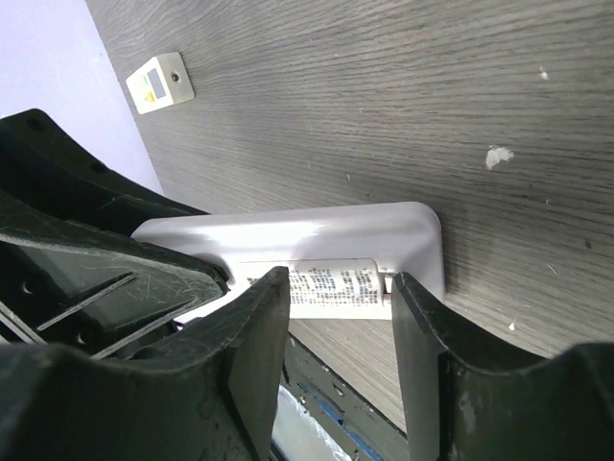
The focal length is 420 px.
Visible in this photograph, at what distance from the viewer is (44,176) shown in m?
0.199

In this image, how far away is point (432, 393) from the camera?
76 mm

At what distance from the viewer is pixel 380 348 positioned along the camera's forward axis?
0.776 feet

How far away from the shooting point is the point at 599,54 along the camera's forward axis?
8.5 centimetres

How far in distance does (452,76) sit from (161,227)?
127mm

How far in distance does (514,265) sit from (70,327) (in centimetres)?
18.0

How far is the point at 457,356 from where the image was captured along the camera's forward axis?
69mm

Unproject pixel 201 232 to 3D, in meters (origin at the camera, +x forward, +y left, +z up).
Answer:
(0.170, 0.041, -0.001)

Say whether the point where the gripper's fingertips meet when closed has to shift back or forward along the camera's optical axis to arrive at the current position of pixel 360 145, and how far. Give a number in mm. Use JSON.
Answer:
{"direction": "forward", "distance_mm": 26}

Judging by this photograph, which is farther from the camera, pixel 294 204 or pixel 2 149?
pixel 294 204

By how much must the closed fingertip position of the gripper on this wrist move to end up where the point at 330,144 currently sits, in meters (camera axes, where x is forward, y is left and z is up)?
(0.045, 0.001, 0.057)

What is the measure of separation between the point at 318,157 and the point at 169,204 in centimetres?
7.4

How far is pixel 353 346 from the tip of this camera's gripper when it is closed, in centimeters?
13.5

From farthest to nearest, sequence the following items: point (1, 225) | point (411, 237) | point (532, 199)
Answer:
point (1, 225) > point (411, 237) > point (532, 199)

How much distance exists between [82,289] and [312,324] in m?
0.176

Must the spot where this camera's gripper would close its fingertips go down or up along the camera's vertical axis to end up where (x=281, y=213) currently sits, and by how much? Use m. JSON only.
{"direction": "up", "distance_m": 0.024}

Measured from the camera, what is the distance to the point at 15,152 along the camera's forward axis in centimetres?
19.7

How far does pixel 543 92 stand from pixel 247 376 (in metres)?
0.097

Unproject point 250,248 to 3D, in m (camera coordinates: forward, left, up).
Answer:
(0.161, 0.021, -0.007)

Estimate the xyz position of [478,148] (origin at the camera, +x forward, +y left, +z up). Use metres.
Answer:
(0.122, -0.053, 0.025)

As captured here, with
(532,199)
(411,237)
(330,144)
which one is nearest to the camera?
(532,199)

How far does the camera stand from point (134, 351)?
0.633 ft

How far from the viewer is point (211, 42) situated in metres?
0.263

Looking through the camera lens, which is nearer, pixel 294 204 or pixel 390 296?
pixel 390 296

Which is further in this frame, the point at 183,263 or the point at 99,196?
the point at 99,196

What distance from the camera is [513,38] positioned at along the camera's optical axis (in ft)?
0.327

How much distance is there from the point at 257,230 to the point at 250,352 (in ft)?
0.248
